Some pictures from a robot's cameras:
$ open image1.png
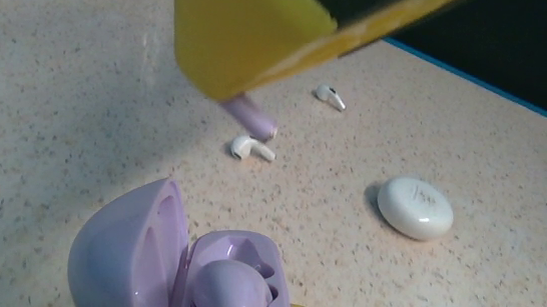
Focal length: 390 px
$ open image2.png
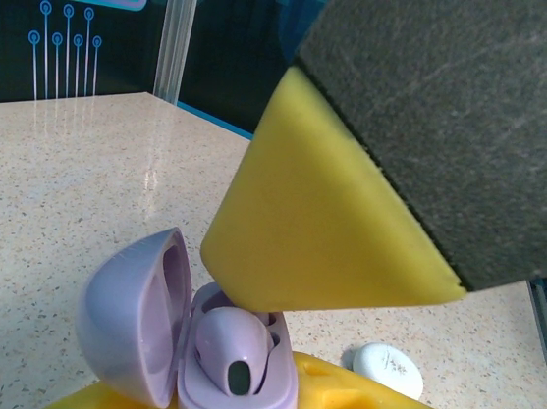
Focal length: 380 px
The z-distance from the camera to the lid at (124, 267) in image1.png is six centimetres.
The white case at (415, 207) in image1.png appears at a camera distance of twenty-five centimetres.
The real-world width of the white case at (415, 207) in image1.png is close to five centimetres.
